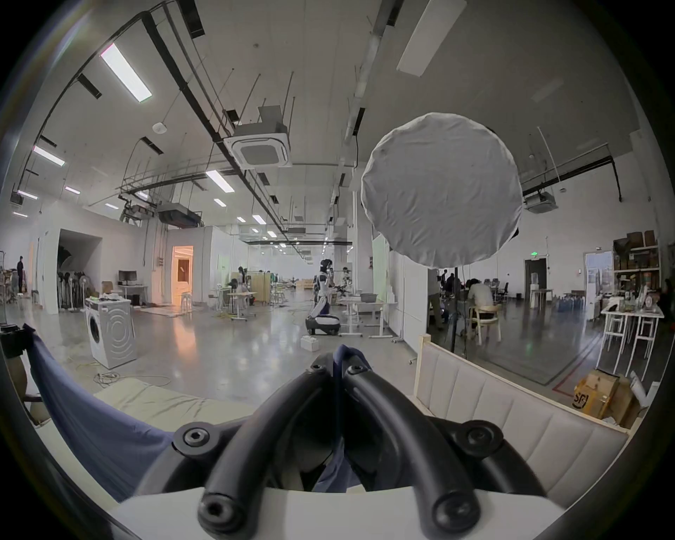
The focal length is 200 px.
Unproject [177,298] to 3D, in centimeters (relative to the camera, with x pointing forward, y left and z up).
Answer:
(577.6, 590.5, -105.5)

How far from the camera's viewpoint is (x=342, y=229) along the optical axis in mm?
7636

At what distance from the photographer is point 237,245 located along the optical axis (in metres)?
7.017

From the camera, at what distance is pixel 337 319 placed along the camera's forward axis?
4.095 metres

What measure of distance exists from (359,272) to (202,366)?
475.4cm

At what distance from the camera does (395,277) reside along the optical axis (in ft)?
12.985

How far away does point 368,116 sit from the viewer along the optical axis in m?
3.943

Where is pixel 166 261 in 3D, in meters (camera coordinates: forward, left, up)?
(5.657, 6.425, 0.338)

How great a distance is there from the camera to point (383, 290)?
3.998 m

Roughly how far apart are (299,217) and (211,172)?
15.234 feet

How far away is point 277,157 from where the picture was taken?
3.028m

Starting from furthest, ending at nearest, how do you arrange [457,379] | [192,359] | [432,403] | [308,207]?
[308,207], [192,359], [432,403], [457,379]

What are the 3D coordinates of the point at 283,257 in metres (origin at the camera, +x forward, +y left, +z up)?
(7.334, 2.043, 0.460)

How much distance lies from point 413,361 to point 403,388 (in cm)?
79.7

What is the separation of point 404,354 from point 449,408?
2.278 metres

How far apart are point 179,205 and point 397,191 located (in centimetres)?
712.2

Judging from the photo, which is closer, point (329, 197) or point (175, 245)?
point (175, 245)

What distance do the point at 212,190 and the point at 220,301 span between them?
4261 millimetres

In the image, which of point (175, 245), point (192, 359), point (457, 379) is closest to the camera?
point (457, 379)

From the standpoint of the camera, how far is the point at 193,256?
600.7 centimetres

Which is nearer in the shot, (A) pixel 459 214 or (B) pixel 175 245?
(A) pixel 459 214

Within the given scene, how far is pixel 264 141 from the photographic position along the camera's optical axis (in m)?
2.565
